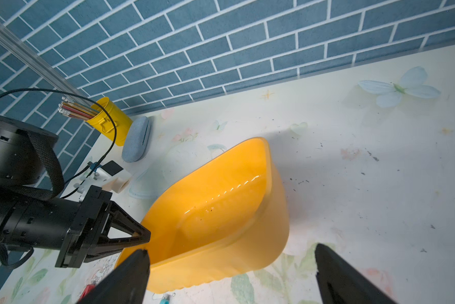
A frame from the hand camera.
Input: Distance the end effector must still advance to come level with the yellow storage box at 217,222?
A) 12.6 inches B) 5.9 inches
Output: B
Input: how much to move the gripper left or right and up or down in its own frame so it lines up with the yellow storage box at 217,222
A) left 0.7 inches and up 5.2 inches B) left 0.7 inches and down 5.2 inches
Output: B
